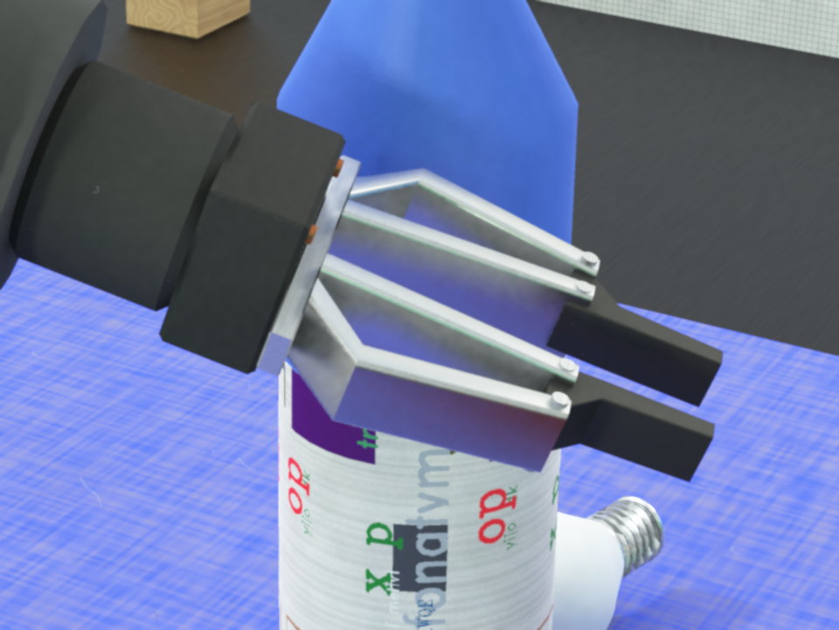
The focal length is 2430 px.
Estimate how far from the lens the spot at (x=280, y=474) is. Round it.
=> 75 cm
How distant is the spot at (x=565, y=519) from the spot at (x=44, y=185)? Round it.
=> 31 cm
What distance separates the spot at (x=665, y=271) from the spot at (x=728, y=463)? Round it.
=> 178 cm
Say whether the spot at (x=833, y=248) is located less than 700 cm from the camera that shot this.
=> yes
